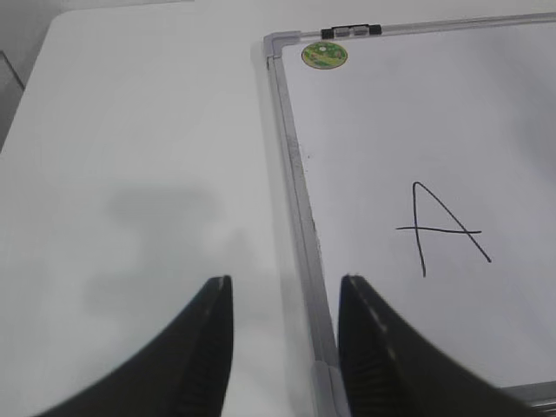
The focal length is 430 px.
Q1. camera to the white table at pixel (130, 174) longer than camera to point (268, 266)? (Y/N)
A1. Y

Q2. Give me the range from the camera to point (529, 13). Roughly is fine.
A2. Around 56 centimeters

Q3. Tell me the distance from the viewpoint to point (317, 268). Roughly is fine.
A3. Around 34 centimeters

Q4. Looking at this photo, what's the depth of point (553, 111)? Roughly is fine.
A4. Around 45 centimeters

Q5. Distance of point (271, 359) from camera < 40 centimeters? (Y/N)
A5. Y

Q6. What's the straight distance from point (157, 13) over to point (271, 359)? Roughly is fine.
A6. Around 48 centimeters

